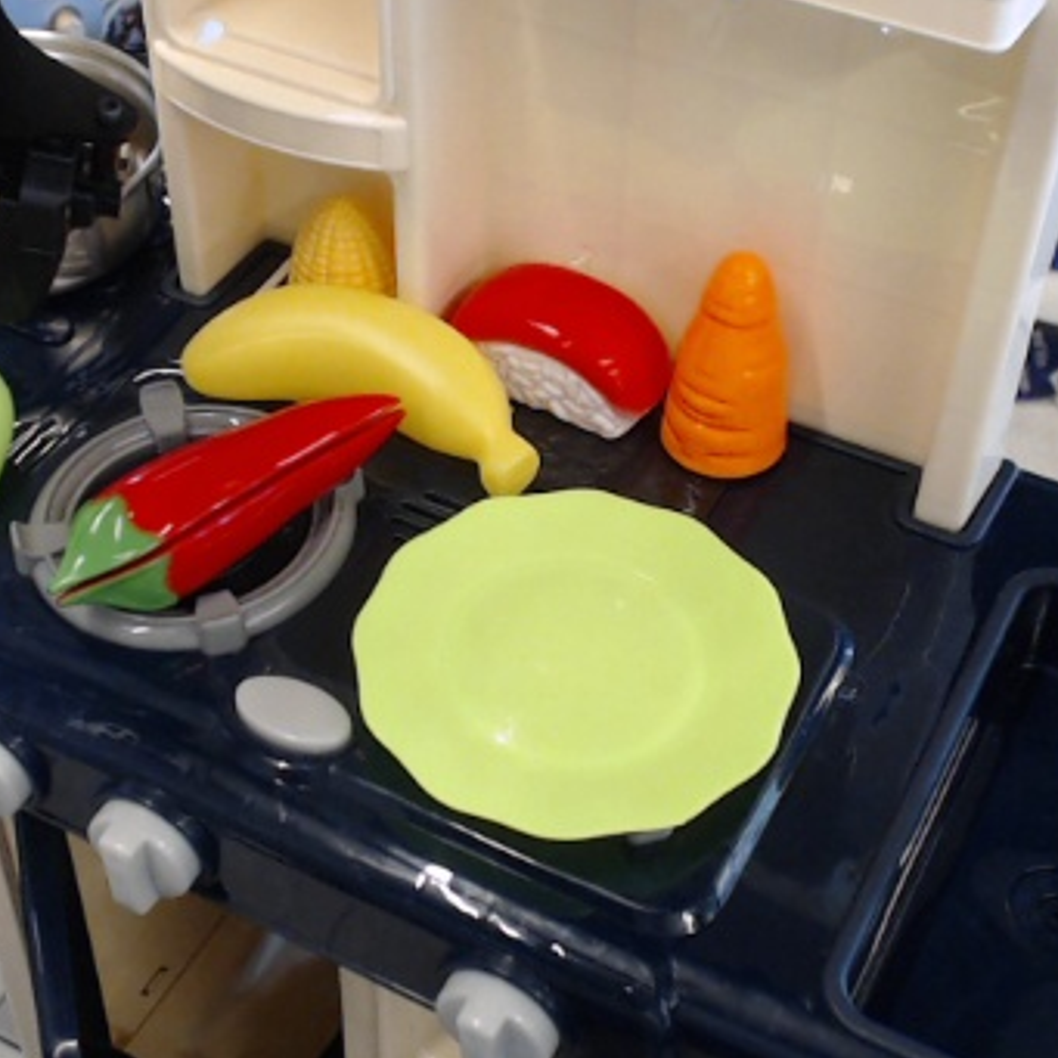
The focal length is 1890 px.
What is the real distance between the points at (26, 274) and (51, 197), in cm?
2.8
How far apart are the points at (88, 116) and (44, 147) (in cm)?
1.4
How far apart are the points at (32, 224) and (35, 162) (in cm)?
1.4
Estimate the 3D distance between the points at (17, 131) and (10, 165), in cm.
1.7
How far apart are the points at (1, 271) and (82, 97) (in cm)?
4.9
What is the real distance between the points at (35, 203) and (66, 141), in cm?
1.7
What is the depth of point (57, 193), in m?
0.41
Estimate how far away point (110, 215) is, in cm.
43.1
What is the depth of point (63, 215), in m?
0.42
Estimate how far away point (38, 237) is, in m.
0.42
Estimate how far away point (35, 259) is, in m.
0.43
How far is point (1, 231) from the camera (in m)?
0.42
